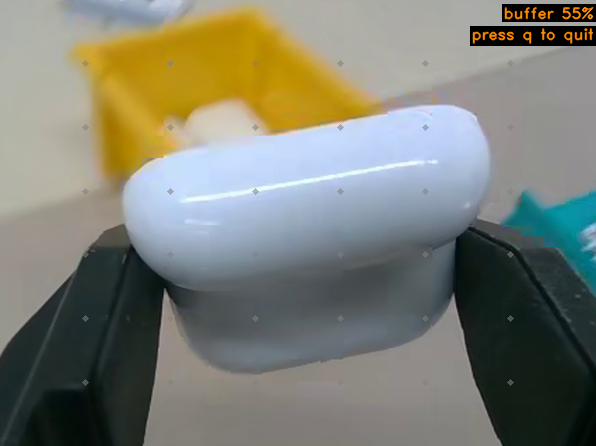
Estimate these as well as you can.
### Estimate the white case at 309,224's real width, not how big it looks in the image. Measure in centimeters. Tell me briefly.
Just about 4.6 centimetres.

